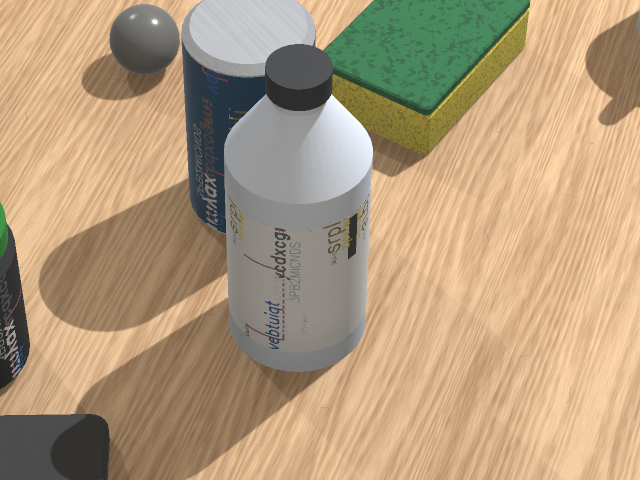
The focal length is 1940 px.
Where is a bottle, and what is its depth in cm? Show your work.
Position in the image: (297, 218)
Endpoints: (225, 208), (370, 208)
Size in the image = 370 - 225 = 145 px
Real size ~ 6.8 cm
Depth = focal length * real size / size in the image = 1940 * 6.8 / 145 = 91.0 cm
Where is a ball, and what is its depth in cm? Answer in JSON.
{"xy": [144, 39], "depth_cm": 107.8}
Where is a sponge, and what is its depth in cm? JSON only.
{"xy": [423, 63], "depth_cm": 106.2}
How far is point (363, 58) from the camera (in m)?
1.06
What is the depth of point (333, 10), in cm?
114.8
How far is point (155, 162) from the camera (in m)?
1.06
